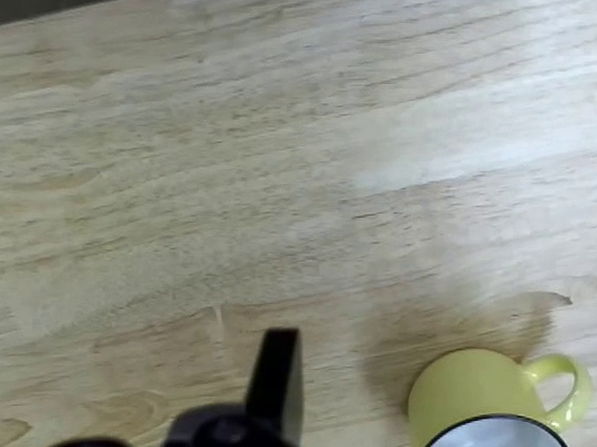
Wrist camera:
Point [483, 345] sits 49.9 centimeters from the camera.
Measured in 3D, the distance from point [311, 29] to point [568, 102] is 15.3 centimeters.
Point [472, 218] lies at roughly 46.8 centimeters from the camera.
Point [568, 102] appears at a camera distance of 43.9 centimeters.
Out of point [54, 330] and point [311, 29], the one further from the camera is point [54, 330].
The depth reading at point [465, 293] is 48.6 centimeters.
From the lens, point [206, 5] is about 43.2 centimeters away.
